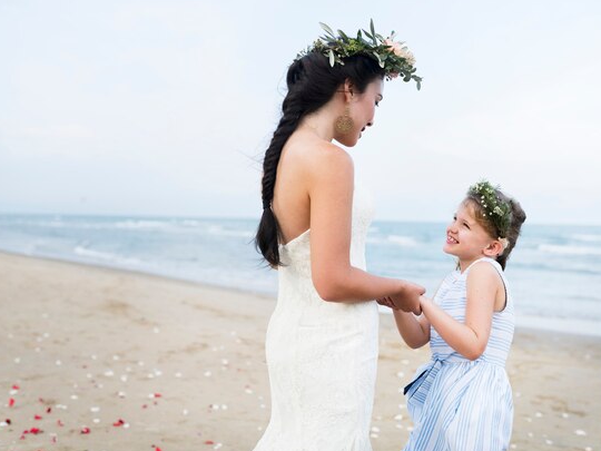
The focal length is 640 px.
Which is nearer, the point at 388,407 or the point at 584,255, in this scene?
the point at 388,407

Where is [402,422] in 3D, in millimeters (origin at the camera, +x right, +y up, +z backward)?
(1058, -2046, -6647)

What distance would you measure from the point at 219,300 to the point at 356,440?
1191cm

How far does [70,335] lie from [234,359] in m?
2.54

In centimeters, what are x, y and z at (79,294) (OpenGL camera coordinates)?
(-458, -143, -1328)

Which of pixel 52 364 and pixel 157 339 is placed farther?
pixel 157 339

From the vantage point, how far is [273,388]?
2.94m

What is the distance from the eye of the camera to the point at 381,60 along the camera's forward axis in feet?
8.95

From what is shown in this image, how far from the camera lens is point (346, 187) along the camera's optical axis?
245 centimetres

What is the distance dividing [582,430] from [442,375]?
4.34 meters

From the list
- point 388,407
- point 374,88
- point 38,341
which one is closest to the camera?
point 374,88

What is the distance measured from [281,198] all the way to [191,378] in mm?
5737

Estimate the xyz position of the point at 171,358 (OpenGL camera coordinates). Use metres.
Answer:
(-1.75, -1.80, -8.72)

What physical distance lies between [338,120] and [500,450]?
1707mm

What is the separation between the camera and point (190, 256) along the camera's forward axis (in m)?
29.3

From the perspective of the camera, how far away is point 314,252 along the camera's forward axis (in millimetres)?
2470

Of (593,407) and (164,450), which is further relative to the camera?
(593,407)

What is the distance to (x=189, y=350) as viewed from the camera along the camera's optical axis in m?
9.26

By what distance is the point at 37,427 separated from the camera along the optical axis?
5.81m

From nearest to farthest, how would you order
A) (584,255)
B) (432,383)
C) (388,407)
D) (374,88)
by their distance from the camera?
(374,88), (432,383), (388,407), (584,255)

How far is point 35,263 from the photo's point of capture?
20263 millimetres

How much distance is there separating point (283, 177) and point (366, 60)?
624 millimetres

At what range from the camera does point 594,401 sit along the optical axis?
306 inches
